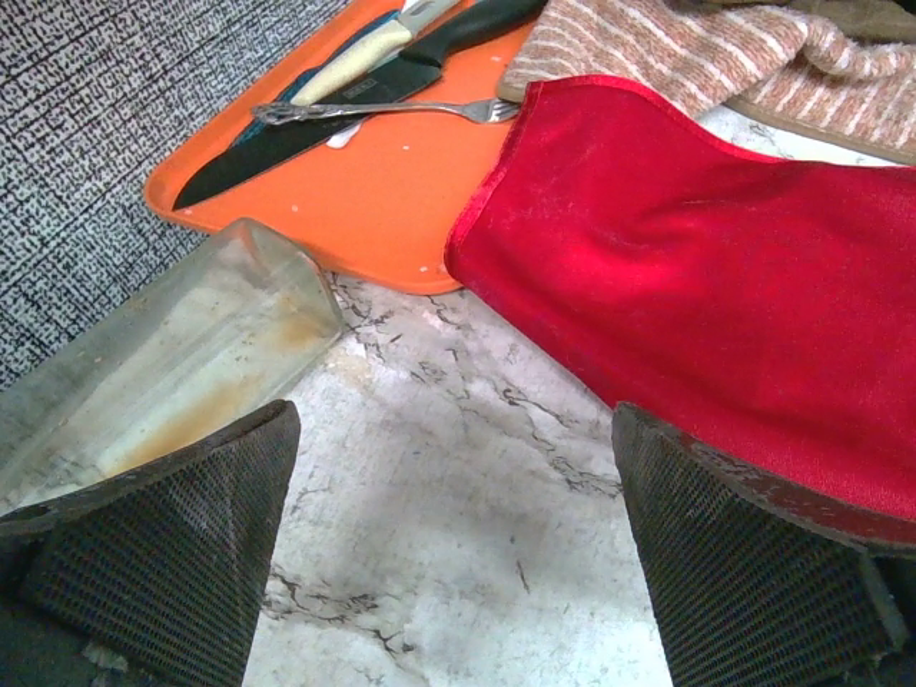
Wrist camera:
Q: The red cloth at [723, 286] left of the gripper? Return a boolean.
A: false
Q: Along the approach direction, how far must the gripper still advance to reach the knife at [415, 70]? A rough figure will do.
A: 30cm
Q: Estimate how much forward motion is left before the fingertips draw even with the orange tray at [374, 206]. A rough figure will do.
A: 17cm
Q: how much to nudge the hand left or right for the knife at [415, 70]
A rough figure will do.
A: 2cm to the left
Q: Ignoring left-right and up-down, how far ahead of the fingers along the gripper's pointing direction is the red cloth at [723, 286]? A rough figure will do.
A: 8cm
Q: What lateral offset do the fingertips have to make up to be aligned with the orange tray at [374, 206]? A rough figure will do.
A: 4cm to the left
